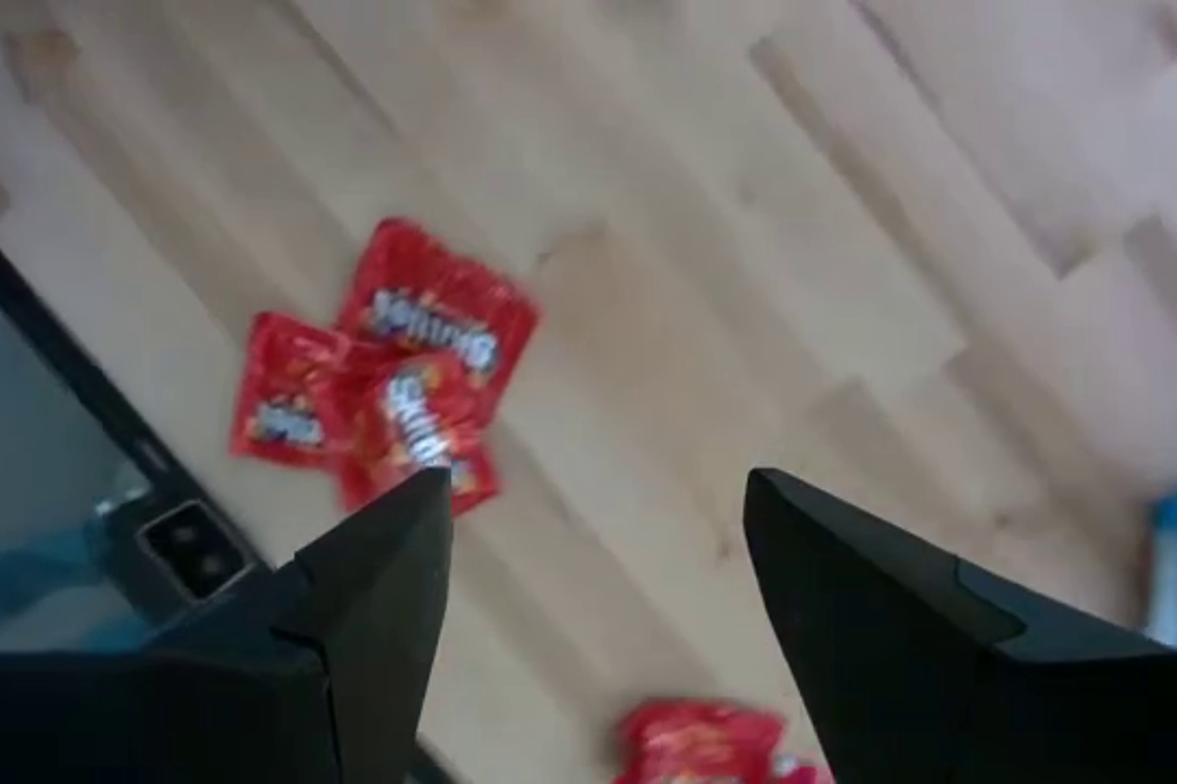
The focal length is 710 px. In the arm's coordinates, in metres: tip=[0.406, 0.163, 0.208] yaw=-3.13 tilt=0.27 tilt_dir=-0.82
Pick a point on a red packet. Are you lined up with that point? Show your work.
Red packet: at (286, 427)
Spot straight below the gripper: (664, 355)
Error right in the picture ≈ -0.170 m
Error up in the picture ≈ -0.035 m
Picture right, in the arm's axes = (cos(yaw), sin(yaw)) = (cos(-3.13), sin(-3.13)) = (-1.000, -0.012)
Picture up, in the arm's axes = (-sin(yaw), cos(yaw)) = (0.012, -1.000)
Move = error right · picture right + error up · picture up = -0.170 · (-1.000, -0.012) + (-0.035) · (0.012, -1.000) = (0.170, 0.037) m
New position = tip + move = (0.406, 0.163) + (0.170, 0.037) = (0.576, 0.200) m
Distance to move = √(0.170² + 0.037²) = 0.174 m
Lined up (within 0.02 m)? 0.174 ≥ 0.02, so no
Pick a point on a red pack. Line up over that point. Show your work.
Red pack: at (428, 303)
Spot straight below the gripper: (664, 355)
Error right in the picture ≈ -0.102 m
Error up in the picture ≈ 0.022 m
Picture right, in the arm's axes = (cos(yaw), sin(yaw)) = (cos(-3.13), sin(-3.13)) = (-1.000, -0.012)
Picture up, in the arm's axes = (-sin(yaw), cos(yaw)) = (0.012, -1.000)
Move = error right · picture right + error up · picture up = -0.102 · (-1.000, -0.012) + 0.022 · (0.012, -1.000) = (0.102, -0.021) m
New position = tip + move = (0.406, 0.163) + (0.102, -0.021) = (0.508, 0.142) m
Distance to move = √(0.102² + (-0.021)²) = 0.104 m
Lined up before the move (within 0.02 m)? 0.104 ≥ 0.02, so no
